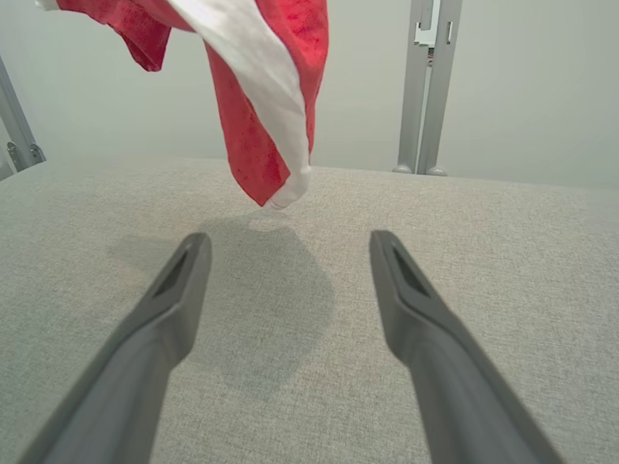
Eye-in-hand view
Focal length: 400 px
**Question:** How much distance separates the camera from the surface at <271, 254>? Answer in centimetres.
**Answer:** 37.2cm

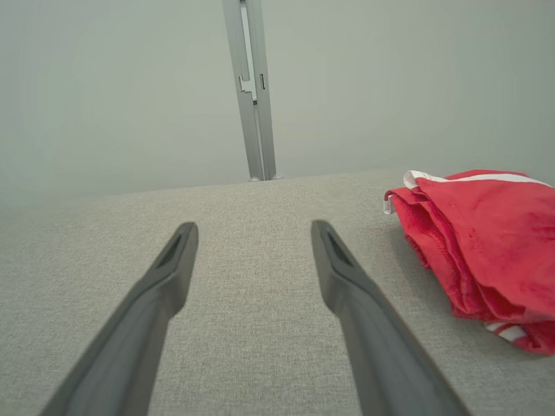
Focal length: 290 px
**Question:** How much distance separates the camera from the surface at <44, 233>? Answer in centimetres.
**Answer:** 38.2cm

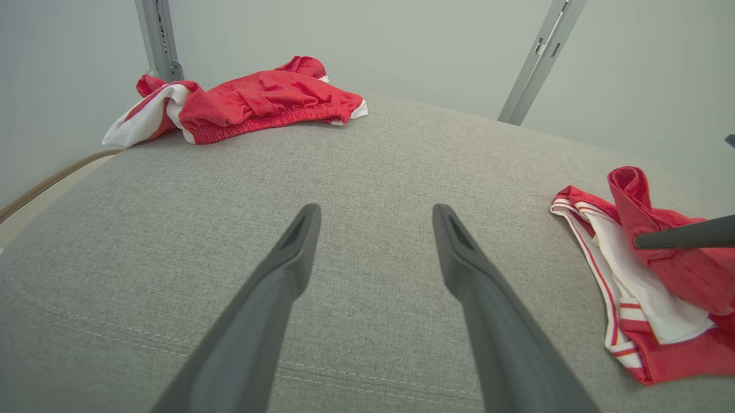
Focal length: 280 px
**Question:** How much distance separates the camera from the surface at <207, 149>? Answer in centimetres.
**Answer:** 28.6cm

